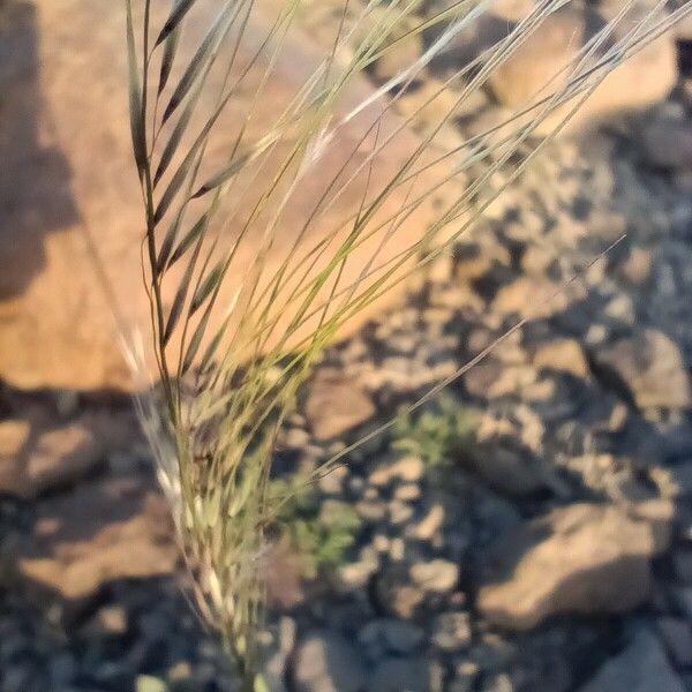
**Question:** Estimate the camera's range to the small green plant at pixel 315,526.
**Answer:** about 619 mm

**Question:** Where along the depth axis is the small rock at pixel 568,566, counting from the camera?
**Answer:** about 607 mm

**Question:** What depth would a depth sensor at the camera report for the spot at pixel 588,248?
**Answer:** about 753 mm

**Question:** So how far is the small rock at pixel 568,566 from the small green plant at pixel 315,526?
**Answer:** about 113 mm

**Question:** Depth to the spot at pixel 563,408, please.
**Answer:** about 678 mm

